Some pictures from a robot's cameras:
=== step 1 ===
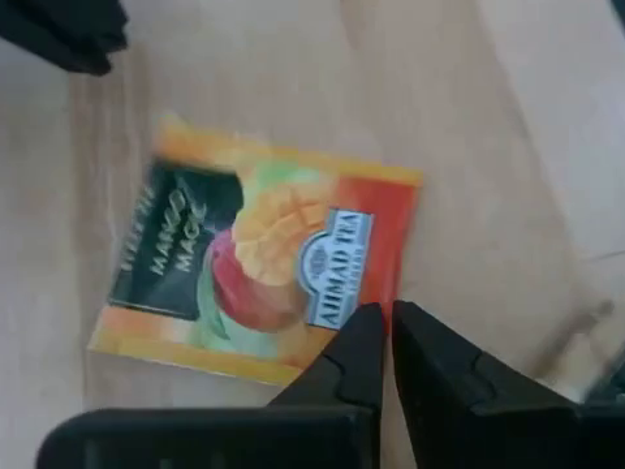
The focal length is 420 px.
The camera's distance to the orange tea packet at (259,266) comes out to 11.6 cm.
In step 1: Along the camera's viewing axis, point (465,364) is 6.8 cm out.
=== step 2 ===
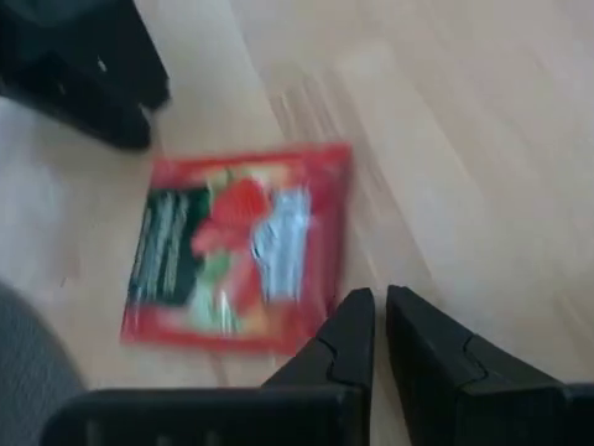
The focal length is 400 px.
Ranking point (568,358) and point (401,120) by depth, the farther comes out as point (401,120).
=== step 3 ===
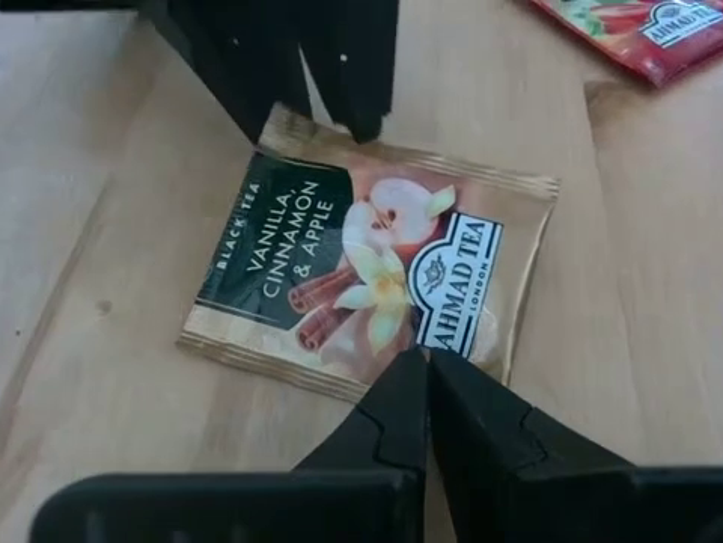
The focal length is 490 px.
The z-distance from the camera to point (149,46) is 16.0 cm.
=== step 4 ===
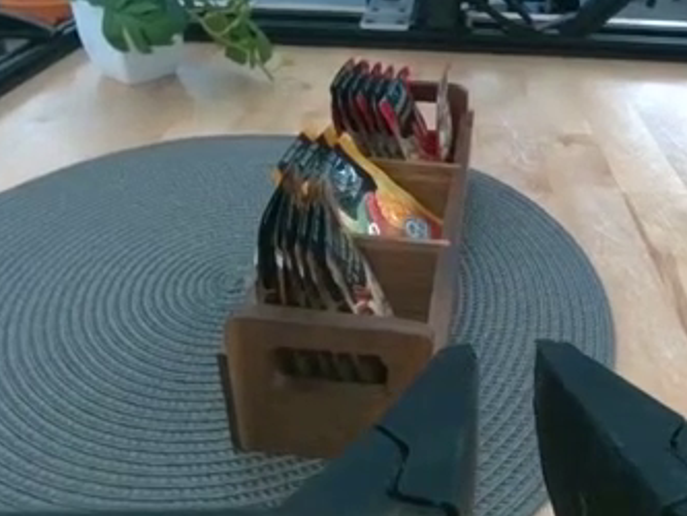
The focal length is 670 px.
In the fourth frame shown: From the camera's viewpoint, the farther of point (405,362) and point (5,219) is point (5,219).
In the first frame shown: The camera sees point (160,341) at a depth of 11.4 cm.
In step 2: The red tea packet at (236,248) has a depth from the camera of 11.5 cm.
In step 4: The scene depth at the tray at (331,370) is 23.8 cm.
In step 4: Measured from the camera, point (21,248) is 37.6 cm away.
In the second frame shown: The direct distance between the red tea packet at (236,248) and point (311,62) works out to 6.4 cm.
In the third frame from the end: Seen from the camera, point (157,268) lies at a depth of 12.3 cm.
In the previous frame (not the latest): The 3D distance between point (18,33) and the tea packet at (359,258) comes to 14.0 cm.
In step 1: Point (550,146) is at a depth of 12.3 cm.
